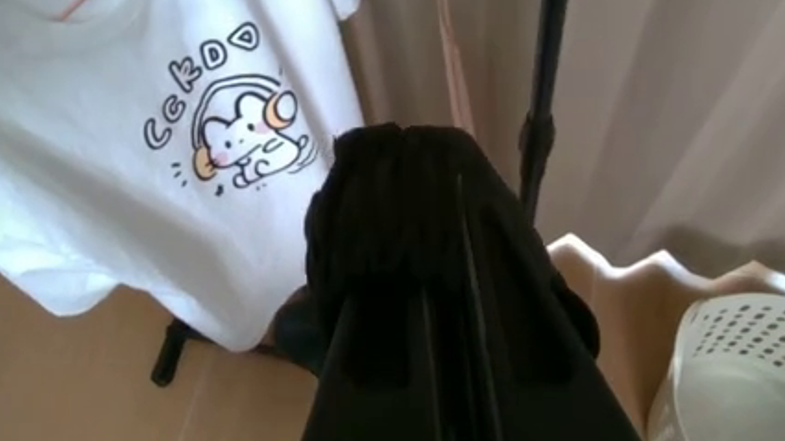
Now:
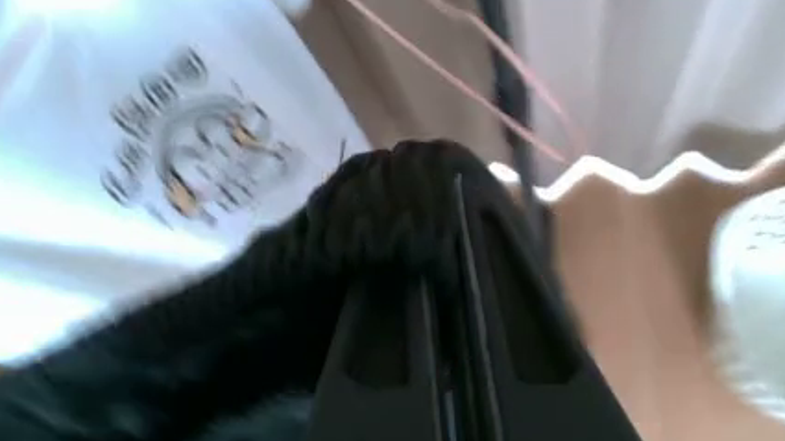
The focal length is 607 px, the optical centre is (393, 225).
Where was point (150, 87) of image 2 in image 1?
[207, 49]
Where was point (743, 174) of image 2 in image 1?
[707, 282]
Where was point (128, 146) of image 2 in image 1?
[173, 100]
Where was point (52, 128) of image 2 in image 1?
[111, 54]
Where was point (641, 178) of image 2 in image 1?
[614, 265]
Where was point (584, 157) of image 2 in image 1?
[567, 235]
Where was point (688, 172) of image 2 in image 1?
[657, 269]
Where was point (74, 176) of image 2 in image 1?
[115, 106]
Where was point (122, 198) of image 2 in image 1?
[155, 146]
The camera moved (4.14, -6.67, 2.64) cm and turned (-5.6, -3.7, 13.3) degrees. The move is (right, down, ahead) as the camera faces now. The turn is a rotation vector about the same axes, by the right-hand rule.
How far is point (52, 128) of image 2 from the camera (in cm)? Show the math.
In image 1: (111, 54)
Lens distortion: small
With the camera's turn undone = (111, 54) rotated by (5.6, 3.7, -13.3) degrees = (112, 61)
Shift in y = 61 - 128 = -67 px
Pixels from centre = 61 - 225 = -164 px
Depth = (focal length * move down - pixels from centre * move ahead) / shift = (607 * (-6.67) - (-164) * 2.64) / (-67) = (-4048.69 - (-432.96)) / (-67) = -3615.73 / (-67) = 54.0 cm
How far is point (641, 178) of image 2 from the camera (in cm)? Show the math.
In image 1: (614, 265)
Lens distortion: small
With the camera's turn undone = (614, 265) rotated by (5.6, 3.7, -13.3) degrees = (656, 148)
Shift in y = 148 - 178 = -30 px
Pixels from centre = 148 - 225 = -77 px
Depth = (focal length * move down - pixels from centre * move ahead) / shift = (607 * (-6.67) - (-77) * 2.64) / (-30) = (-4048.69 - (-203.28)) / (-30) = -3845.41 / (-30) = 128.2 cm
